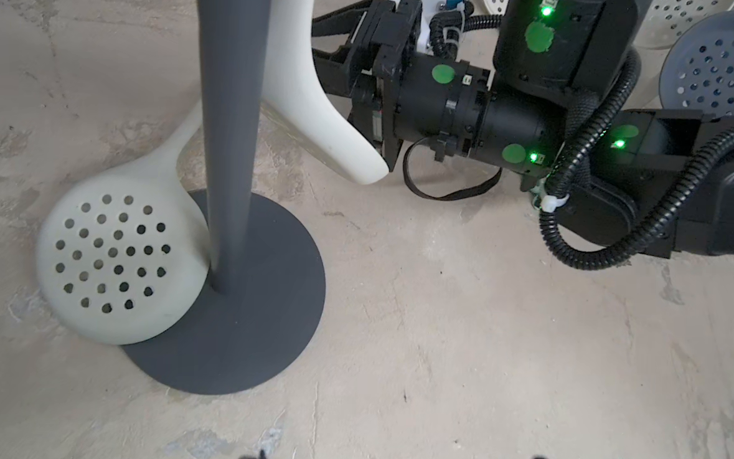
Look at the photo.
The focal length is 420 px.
Is the skimmer at (117, 257) less than 60cm from the camera? Write 1 for yes and 0 for no. -> 1
Figure out whether the spot at (617, 317) or the spot at (573, 192) is nearer the camera. -> The spot at (573, 192).
Calculate the distance from the skimmer at (117, 257) to the spot at (320, 109). (in cm) -> 17.5cm.
What's the distance from my viewpoint to the spot at (701, 142)? (in cm) -> 21.1cm.
Which lies at a shorter distance from the camera: the spot at (17, 131) or the spot at (320, 109)? -> The spot at (320, 109).
Work out how far the spot at (494, 258) is from the camera's viewpoint. (in cm) -> 37.4cm.
Is the spot at (543, 61) less than 50cm from the camera? Write 1 for yes and 0 for no. -> 1
